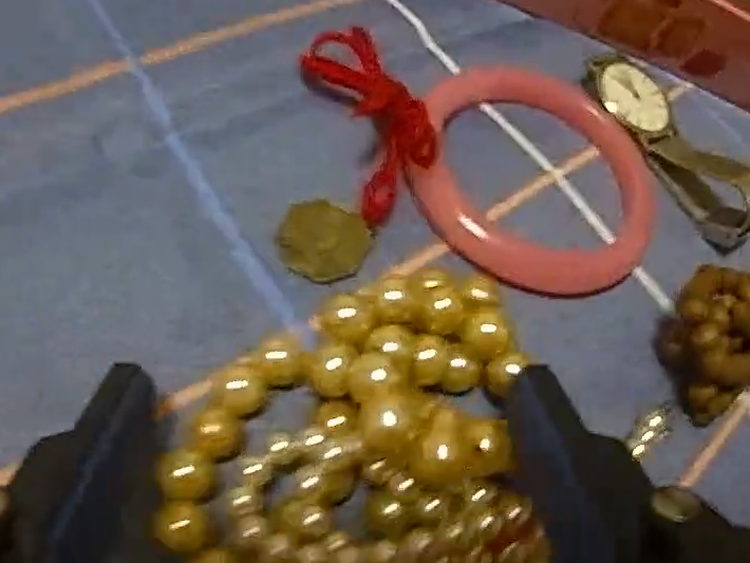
Would cropping away the right half of this picture keep the watch in view?
no
In a mirrored copy of the camera image, which side of the watch would the bronze medal appear on: right or left?
right
